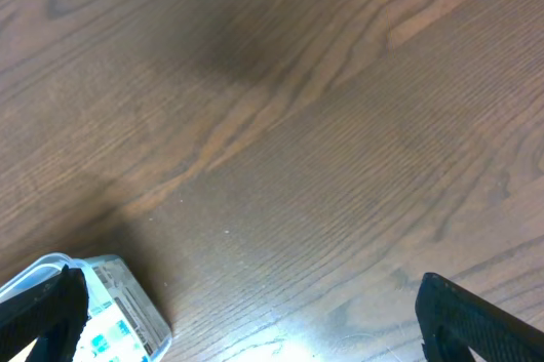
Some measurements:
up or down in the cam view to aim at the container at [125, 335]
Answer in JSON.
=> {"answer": "down"}
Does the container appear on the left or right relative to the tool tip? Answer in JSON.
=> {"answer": "left"}
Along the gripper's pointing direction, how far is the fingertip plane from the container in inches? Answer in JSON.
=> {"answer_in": 4.8}
